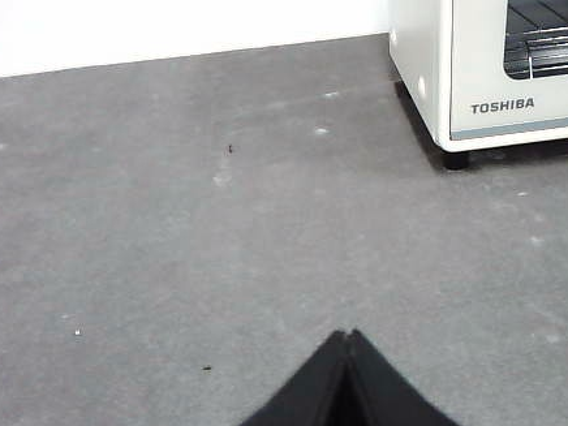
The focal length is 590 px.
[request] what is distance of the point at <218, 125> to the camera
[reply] 0.533m from the camera.
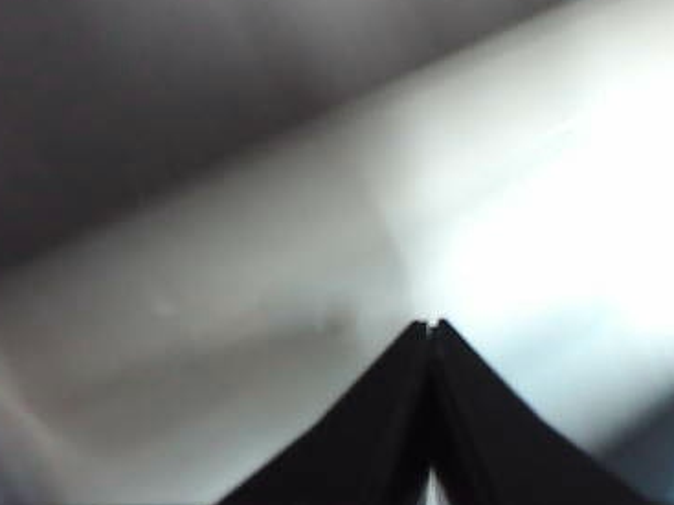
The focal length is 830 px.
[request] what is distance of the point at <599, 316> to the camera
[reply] 0.198m from the camera.
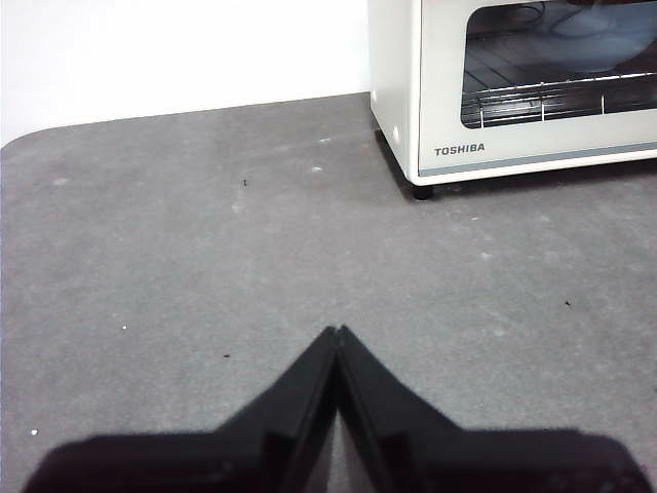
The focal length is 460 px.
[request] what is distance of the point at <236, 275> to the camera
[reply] 0.352m from the camera.
